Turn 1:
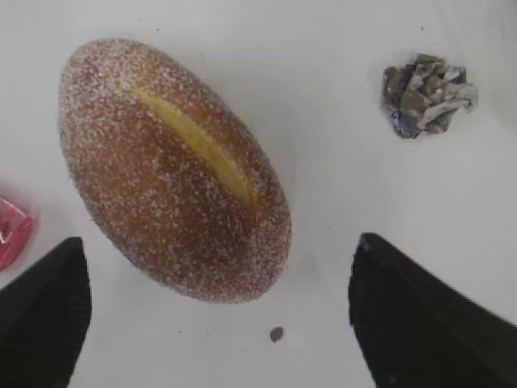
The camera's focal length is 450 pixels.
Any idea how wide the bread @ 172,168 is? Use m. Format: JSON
{"result_m": 0.058}
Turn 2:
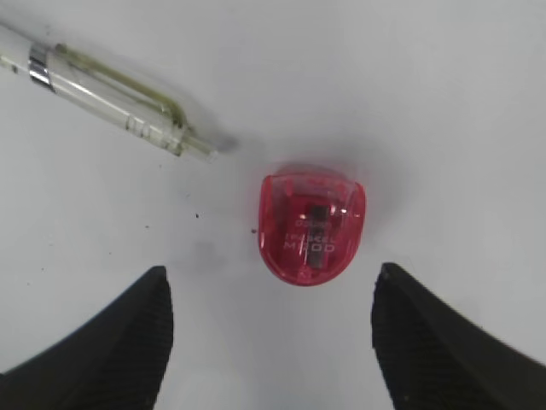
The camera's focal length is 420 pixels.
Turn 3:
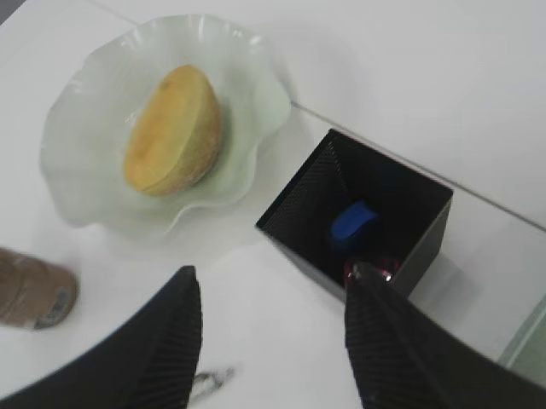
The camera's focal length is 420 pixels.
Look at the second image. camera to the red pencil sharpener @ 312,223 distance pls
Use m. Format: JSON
{"result_m": 0.144}
